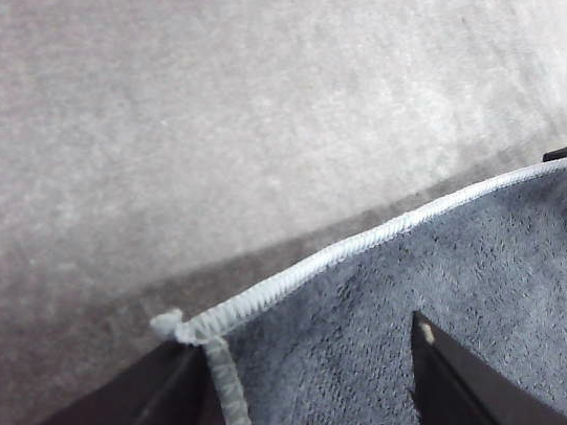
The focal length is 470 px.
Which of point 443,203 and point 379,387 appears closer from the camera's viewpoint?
point 379,387

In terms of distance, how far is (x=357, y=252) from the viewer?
16.4 cm

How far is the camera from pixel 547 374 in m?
0.215

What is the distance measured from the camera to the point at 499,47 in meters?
0.277

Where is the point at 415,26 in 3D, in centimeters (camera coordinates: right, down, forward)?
(6.4, -9.1, 23.0)

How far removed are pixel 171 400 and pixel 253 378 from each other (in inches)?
1.67

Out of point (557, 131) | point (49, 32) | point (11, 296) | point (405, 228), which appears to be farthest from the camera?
point (557, 131)

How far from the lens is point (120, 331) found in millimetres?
119

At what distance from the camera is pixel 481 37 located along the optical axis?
26.7 cm

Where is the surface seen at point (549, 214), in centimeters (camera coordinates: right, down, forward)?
(14.3, 0.1, 24.9)

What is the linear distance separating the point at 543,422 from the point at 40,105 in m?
0.128

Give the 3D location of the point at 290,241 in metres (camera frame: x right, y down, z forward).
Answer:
(0.002, 0.009, 0.154)

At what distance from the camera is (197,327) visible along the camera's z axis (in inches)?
4.47

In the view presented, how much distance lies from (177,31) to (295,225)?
7.1 centimetres

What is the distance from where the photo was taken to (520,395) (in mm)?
83

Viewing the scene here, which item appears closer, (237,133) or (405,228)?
(237,133)

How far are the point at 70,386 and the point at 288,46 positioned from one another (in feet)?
0.429

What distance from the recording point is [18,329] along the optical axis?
0.353 ft

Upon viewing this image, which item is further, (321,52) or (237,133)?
(321,52)

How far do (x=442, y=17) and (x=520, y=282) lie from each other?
0.142 metres

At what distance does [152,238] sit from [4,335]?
39 millimetres

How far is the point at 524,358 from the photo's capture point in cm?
20.8

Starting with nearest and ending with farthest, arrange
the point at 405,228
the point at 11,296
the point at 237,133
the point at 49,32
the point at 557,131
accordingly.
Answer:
1. the point at 11,296
2. the point at 49,32
3. the point at 237,133
4. the point at 405,228
5. the point at 557,131
